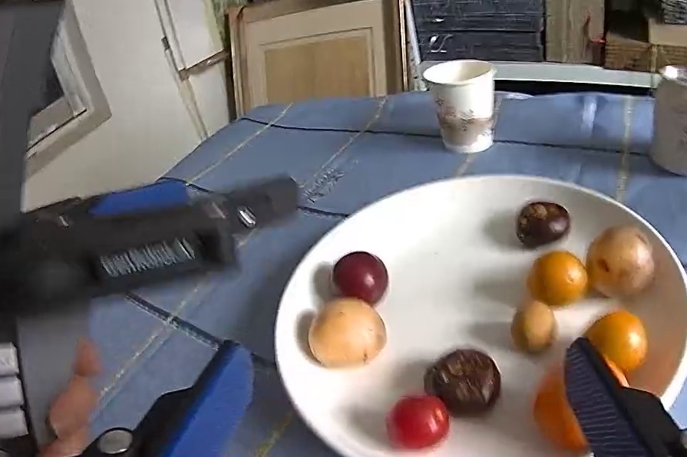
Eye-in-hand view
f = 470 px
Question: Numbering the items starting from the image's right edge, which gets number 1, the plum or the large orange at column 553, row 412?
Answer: the large orange

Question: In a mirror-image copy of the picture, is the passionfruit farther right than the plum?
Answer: no

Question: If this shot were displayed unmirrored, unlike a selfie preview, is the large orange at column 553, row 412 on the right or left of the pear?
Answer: right

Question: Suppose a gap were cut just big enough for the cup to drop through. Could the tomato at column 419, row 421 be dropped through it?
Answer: yes

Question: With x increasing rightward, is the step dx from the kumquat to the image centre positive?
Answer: no

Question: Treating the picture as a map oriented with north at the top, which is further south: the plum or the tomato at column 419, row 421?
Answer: the tomato

